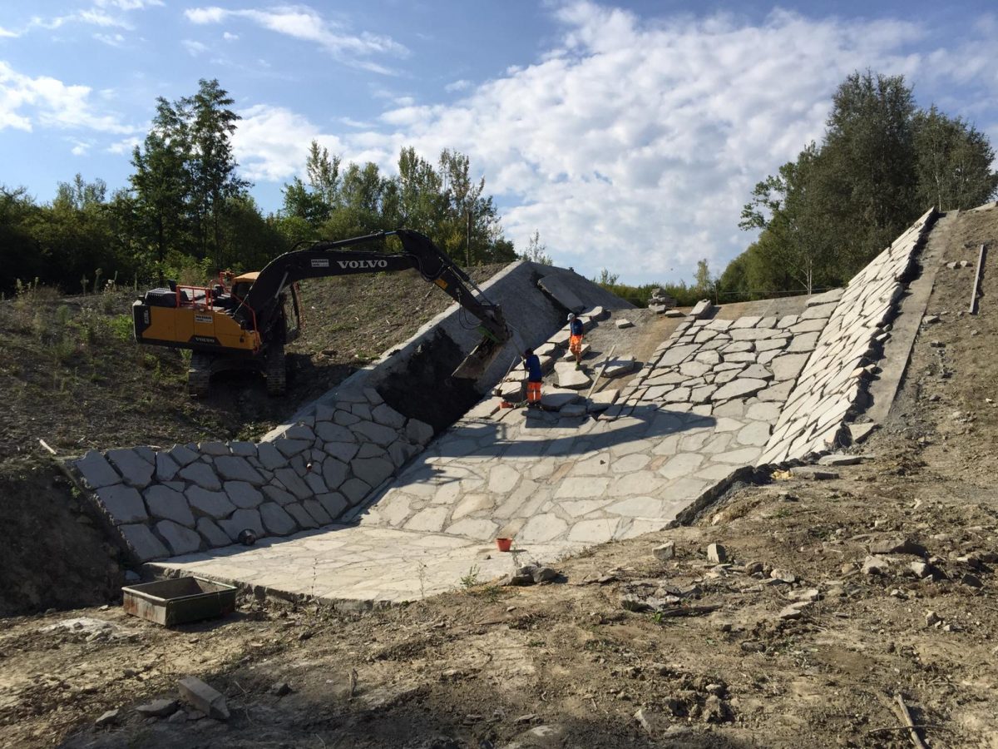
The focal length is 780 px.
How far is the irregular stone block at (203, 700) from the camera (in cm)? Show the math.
Edge pixels: (178, 681), (230, 715)
Real span ≈ 30.6 cm
Apparent span = √((230 - 178)² + (715 - 681)²) = 62 px
Distance = focal length · real span / apparent span = 780 · 30.6 / 62 = 385.0 cm
